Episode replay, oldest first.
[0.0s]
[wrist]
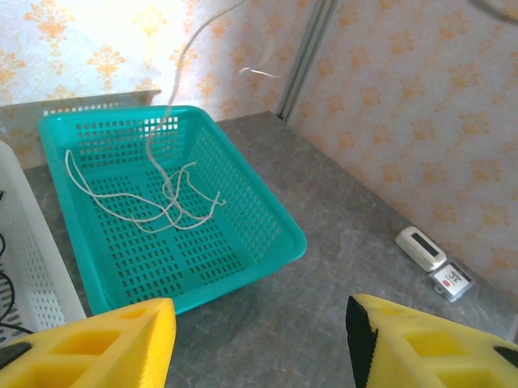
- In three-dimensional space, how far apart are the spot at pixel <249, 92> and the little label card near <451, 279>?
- roughly 59.3 centimeters
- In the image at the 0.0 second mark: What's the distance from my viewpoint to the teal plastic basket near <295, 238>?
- roughly 42.3 centimeters
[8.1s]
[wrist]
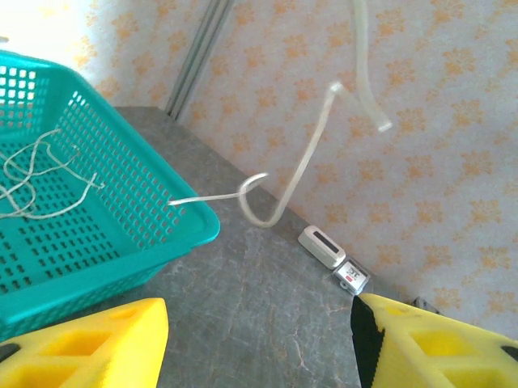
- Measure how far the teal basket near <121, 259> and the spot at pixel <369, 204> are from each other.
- roughly 56.8 centimeters
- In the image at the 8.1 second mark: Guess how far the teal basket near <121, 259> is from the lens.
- roughly 23.1 centimeters
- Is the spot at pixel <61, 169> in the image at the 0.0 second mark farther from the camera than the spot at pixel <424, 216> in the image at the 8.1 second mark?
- no
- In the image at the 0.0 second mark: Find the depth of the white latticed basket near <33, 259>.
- roughly 33.7 centimeters
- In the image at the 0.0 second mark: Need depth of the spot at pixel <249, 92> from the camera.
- roughly 78.6 centimeters
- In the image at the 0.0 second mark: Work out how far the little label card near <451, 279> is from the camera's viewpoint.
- roughly 58.6 centimeters
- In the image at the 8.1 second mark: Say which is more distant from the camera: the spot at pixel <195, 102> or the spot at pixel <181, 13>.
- the spot at pixel <195, 102>
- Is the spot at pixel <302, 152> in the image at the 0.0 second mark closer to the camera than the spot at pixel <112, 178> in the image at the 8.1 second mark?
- no
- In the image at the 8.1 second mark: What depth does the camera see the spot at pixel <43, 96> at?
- roughly 43.0 centimeters
